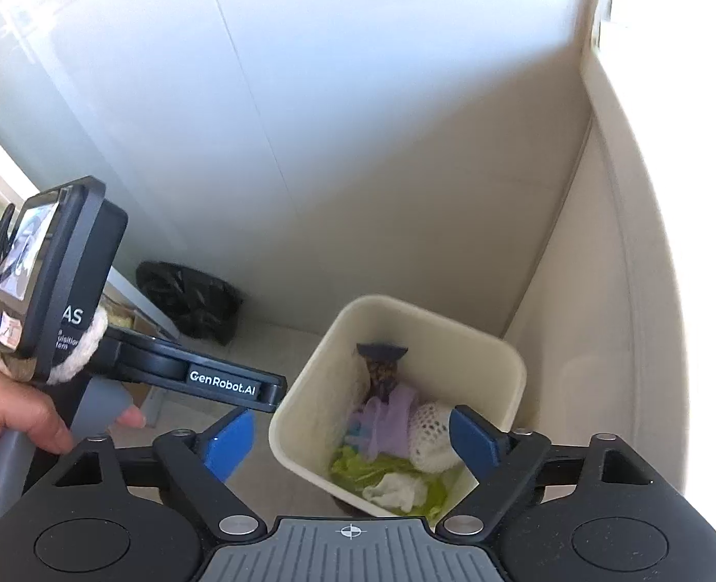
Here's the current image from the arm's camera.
Tell me the distance from the camera to the spot at <455, 273>.

54.8 centimeters

What is the distance between the camera and the spot at <163, 294>?

84.4 centimeters

Say the depth of the spot at <624, 180>.

17.3 centimeters

Quick one: depth of the spot at <84, 326>?

11.4 centimeters

Depth-wise, the spot at <192, 191> or the spot at <454, 324>: which comes first?

the spot at <454, 324>

What's the length of the vector from the spot at <455, 273> to the spot at <454, 324>?

16.5 centimeters

